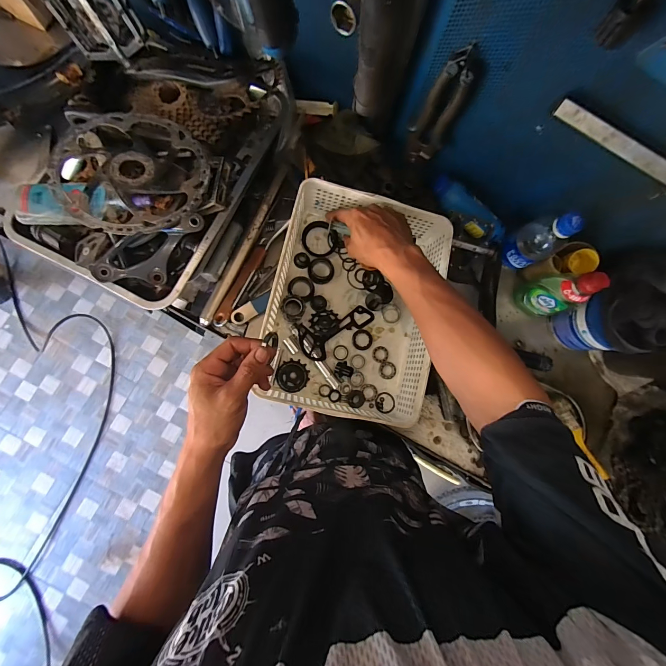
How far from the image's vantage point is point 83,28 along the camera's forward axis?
1.468ft

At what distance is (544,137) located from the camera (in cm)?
40.8

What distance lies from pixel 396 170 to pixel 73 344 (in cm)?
142.6

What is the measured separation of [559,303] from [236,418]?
0.526 metres

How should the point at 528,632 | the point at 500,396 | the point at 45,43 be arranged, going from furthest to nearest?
the point at 45,43 → the point at 500,396 → the point at 528,632

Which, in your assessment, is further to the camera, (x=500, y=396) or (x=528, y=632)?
(x=500, y=396)

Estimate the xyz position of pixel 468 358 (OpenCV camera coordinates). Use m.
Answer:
(0.146, 0.028, 0.346)

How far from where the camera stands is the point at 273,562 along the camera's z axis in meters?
0.255

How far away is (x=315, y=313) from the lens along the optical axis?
0.532 m

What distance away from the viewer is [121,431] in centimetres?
130.9

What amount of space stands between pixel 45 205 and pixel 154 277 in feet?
0.534

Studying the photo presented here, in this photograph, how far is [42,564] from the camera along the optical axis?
1.219 m

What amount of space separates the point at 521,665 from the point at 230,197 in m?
0.536

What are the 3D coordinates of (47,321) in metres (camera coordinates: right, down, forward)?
(-1.173, -0.047, 1.318)

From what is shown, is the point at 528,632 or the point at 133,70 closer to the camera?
the point at 528,632

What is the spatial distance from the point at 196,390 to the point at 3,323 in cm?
154.3

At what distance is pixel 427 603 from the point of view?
0.638 feet

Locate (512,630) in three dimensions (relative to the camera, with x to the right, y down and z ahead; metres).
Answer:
(0.101, 0.166, 0.179)

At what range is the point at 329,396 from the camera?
1.699 feet

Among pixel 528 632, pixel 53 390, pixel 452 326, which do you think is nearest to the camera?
pixel 528 632

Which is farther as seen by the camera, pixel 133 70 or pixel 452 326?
pixel 133 70

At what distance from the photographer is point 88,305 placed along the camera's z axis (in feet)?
4.439

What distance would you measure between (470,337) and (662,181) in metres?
0.293
